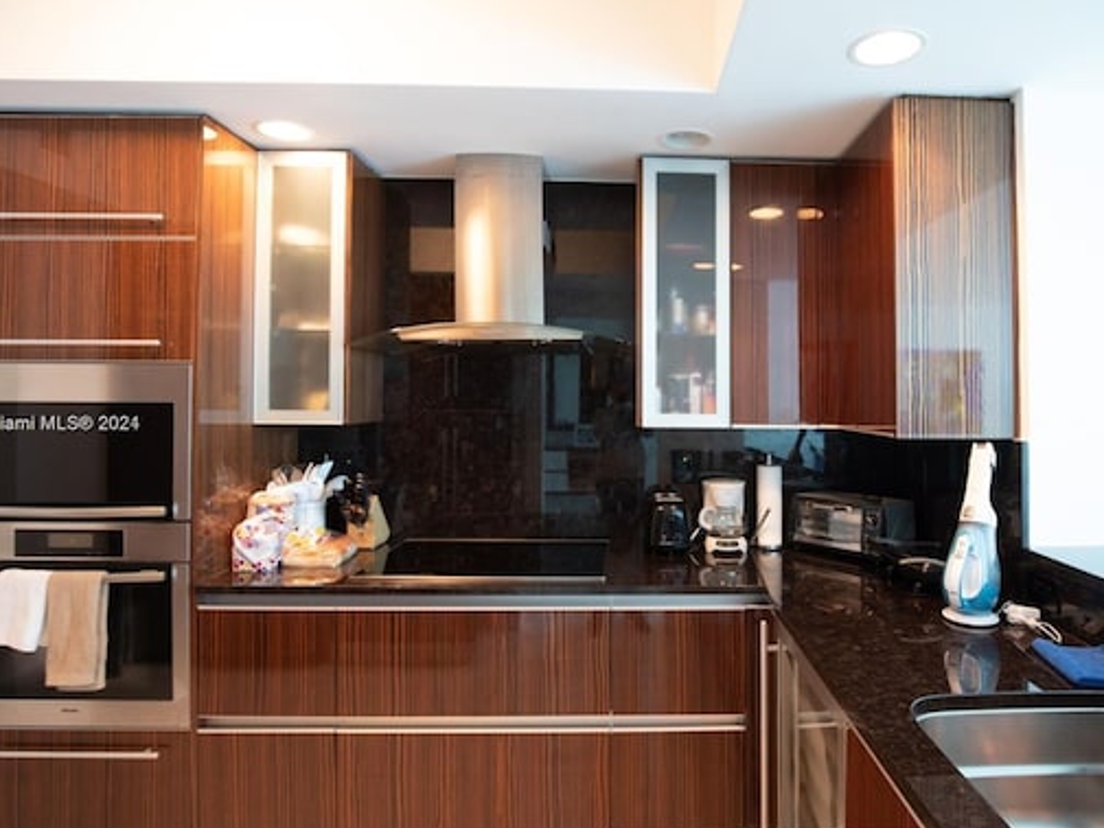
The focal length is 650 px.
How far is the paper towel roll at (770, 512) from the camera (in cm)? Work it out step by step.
Endpoints: (769, 463), (768, 551)
Real size ≈ 29.9 cm
Size in pixels = √((769 - 768)² + (551 - 463)²) = 88 px
Distance = focal length · real size / size in pixels = 650 · 29.9 / 88 = 220.9 cm
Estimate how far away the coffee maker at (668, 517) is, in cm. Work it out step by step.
Endpoints: (671, 490), (671, 553)
Real size ≈ 21.0 cm
Size in pixels = 553 - 490 = 63 px
Distance = focal length · real size / size in pixels = 650 · 21.0 / 63 = 216.7 cm
